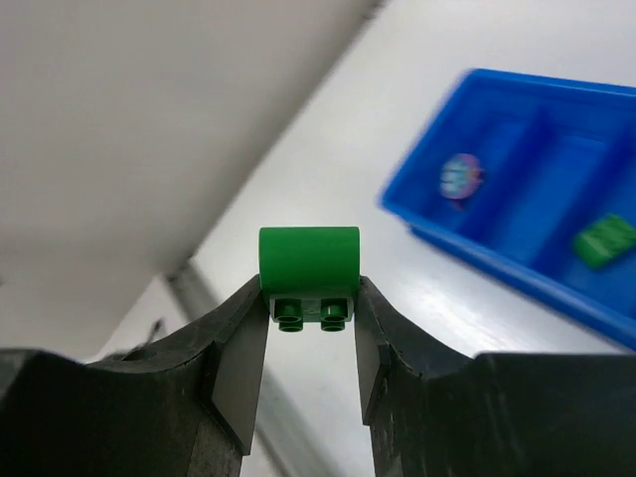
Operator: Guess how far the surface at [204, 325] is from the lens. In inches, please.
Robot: Roughly 3.7 inches.
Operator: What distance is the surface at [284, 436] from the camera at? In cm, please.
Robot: Roughly 48.8 centimetres.
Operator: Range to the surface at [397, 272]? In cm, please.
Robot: Roughly 49.4 centimetres.
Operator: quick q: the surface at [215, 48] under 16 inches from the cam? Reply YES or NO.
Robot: NO.
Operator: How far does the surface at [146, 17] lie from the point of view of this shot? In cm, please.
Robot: Roughly 59.5 centimetres.
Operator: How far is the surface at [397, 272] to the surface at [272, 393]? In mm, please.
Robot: Roughly 235 millimetres.
